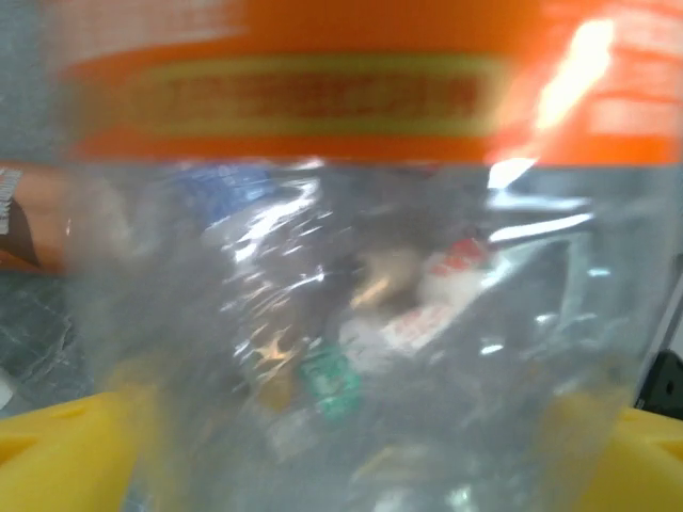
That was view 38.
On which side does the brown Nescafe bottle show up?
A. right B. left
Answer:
B
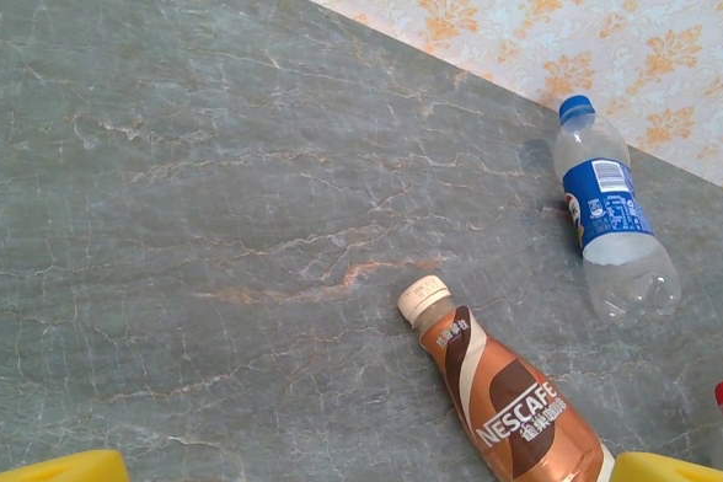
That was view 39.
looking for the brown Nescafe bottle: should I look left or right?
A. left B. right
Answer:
B
